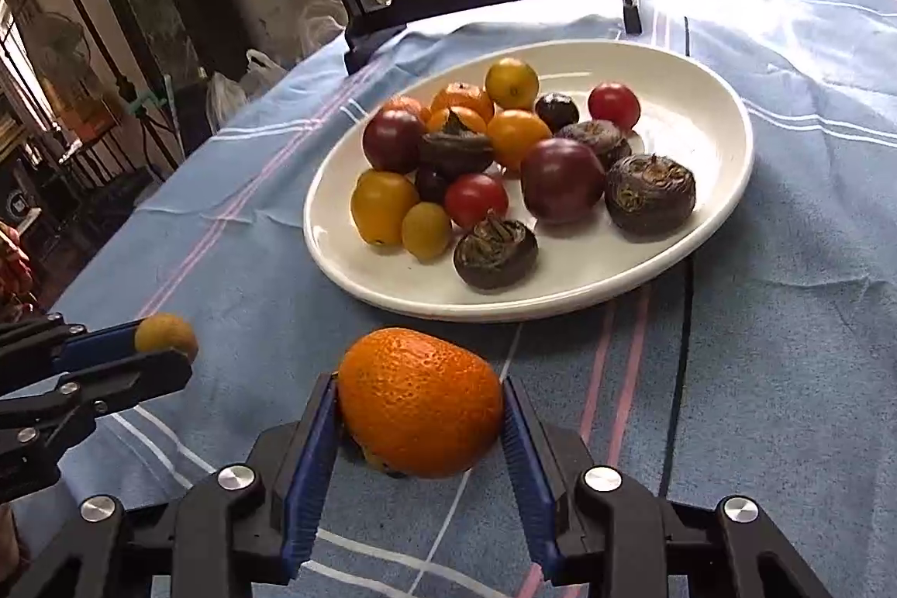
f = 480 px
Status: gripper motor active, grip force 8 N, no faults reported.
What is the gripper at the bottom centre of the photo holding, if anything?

It is holding an orange citrus fruit between its two jaws.

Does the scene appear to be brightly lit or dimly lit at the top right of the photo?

Brightly

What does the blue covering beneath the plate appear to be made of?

It appears to be made of woven fabric.

How wide is the orange at pixel (419, 410) where the fingers would close on it?

4 cm

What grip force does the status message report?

8 N

